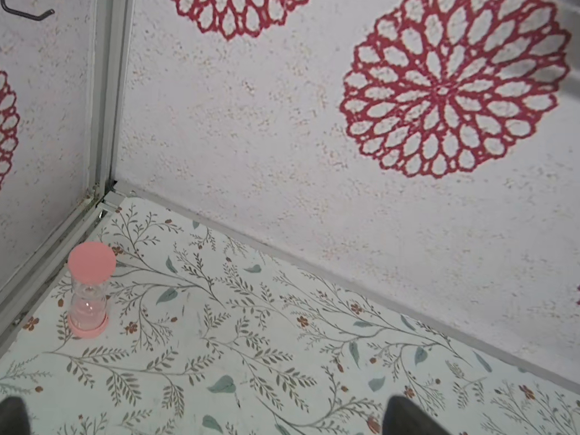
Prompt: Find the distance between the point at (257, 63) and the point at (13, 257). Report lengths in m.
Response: 0.356 meters.

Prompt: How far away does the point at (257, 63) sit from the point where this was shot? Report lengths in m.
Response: 0.421 meters.

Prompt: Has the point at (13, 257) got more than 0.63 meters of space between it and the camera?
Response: No.

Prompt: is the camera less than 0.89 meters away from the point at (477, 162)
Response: Yes.

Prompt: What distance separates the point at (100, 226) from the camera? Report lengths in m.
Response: 0.460 meters.

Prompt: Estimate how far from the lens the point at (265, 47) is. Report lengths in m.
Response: 0.410 meters.

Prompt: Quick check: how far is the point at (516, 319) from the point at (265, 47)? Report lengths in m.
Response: 0.492 meters.

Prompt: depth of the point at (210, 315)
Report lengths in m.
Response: 0.440 meters.

